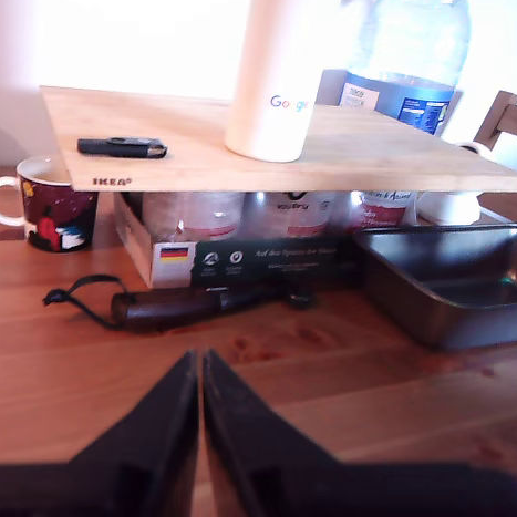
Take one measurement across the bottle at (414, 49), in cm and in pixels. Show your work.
Physical size ≈ 15.0 cm
Endpoints: (361, 32), (463, 65)
Size in the image = √((463 - 361)² + (65 - 32)²) = 107 px
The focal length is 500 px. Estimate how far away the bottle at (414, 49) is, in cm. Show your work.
Distance from the camera = focal length × physical size / size in the image = 500 × 15.0 / 107 = 70.1 cm
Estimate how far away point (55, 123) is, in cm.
43.7
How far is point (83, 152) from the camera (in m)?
0.376
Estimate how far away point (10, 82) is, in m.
0.675
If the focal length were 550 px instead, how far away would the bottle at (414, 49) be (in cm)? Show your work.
Distance from the camera = focal length × physical size / size in the image = 550 × 15.0 / 107 = 77.1 cm
